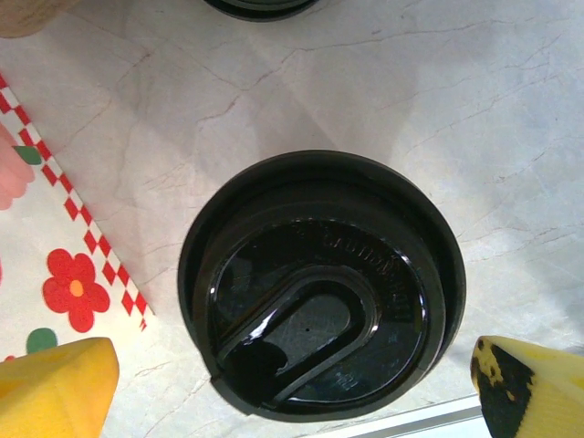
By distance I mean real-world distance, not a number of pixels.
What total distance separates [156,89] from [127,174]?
2.18 inches

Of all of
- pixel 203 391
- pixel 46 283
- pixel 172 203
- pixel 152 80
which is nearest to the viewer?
pixel 46 283

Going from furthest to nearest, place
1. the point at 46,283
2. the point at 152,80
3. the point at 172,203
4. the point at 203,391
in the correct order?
the point at 203,391 → the point at 172,203 → the point at 152,80 → the point at 46,283

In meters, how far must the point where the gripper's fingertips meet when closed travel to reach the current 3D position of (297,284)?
0.019

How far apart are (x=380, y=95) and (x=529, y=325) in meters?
0.170

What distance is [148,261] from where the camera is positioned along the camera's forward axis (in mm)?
238

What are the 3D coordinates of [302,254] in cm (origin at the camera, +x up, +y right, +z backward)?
(-0.9, 0.4, -9.2)

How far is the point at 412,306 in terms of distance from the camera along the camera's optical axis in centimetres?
9.4

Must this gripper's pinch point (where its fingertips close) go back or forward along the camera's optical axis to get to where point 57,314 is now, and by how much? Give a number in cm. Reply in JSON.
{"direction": "forward", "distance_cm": 8.6}

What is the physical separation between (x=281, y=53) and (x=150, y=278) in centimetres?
16.5

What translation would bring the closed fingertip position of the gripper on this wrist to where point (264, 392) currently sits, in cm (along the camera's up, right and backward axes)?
(-1.5, -0.8, -1.0)

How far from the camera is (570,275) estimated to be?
0.690ft

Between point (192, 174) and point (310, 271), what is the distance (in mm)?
147

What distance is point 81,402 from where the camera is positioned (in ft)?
0.260

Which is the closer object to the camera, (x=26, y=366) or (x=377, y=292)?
(x=26, y=366)

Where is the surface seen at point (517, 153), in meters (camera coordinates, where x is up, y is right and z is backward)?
(0.036, 0.126, -0.194)

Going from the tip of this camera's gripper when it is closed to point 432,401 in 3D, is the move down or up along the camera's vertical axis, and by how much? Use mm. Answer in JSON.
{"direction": "down", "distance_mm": 90}

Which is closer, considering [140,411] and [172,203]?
[172,203]

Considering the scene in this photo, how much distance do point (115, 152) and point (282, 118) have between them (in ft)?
0.345

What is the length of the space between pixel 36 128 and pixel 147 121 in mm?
73

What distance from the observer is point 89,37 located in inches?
7.87

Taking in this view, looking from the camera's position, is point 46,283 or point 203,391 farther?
point 203,391

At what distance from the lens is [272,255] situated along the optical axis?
0.092 m

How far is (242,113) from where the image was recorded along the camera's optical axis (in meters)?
0.203

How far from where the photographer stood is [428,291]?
9.3cm

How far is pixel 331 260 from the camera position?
9.1 cm

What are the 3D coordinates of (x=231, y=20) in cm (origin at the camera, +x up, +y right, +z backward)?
(10.6, -3.0, -19.0)
